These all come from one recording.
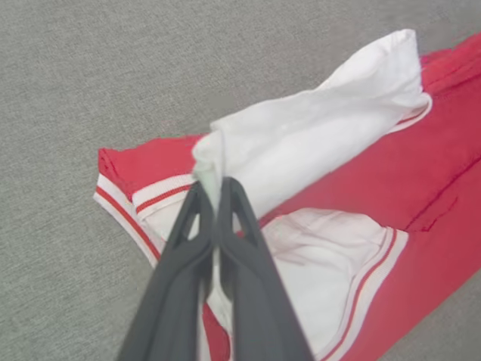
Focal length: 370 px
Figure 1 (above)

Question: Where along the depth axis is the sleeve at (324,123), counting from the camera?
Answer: Roughly 13cm from the viewpoint.

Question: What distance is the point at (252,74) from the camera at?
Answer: It's 30cm away.

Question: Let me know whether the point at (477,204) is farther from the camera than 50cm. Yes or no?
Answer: No.

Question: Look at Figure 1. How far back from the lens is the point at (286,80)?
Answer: The depth is 30cm.

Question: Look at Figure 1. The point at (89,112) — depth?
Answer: The camera is 27cm from the point at (89,112).

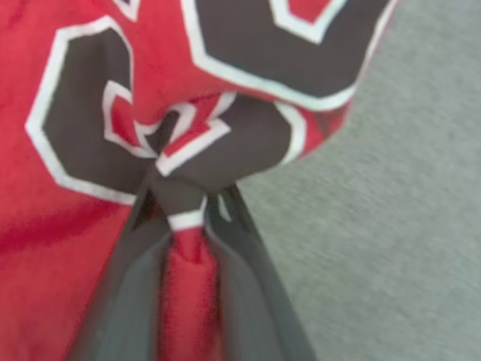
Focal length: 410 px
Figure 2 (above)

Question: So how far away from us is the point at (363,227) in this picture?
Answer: Estimated at 16cm.

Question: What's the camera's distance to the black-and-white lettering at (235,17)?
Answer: Somewhere near 7cm.

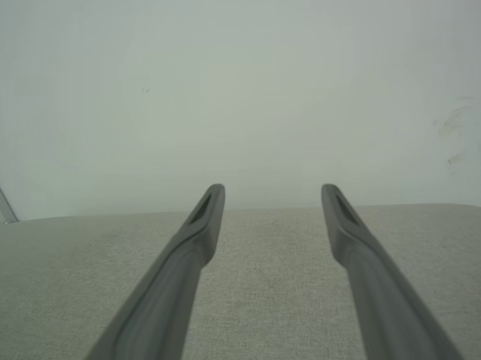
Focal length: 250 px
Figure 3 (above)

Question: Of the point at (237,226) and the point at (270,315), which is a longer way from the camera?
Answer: The more distant is the point at (237,226).

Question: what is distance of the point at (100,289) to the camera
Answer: I'd estimate 33cm.

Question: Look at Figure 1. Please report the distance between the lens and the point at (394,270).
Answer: The point at (394,270) sits about 25cm away.

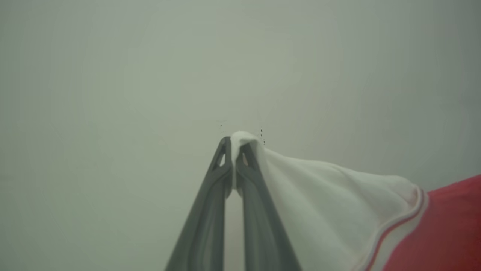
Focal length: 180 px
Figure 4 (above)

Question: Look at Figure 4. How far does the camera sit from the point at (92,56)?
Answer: That's 38cm.

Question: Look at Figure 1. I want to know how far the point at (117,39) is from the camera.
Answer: 30cm.

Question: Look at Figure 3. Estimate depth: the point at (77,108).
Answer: Estimated at 72cm.

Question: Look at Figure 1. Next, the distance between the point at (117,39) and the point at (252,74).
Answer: Straight line: 12cm.

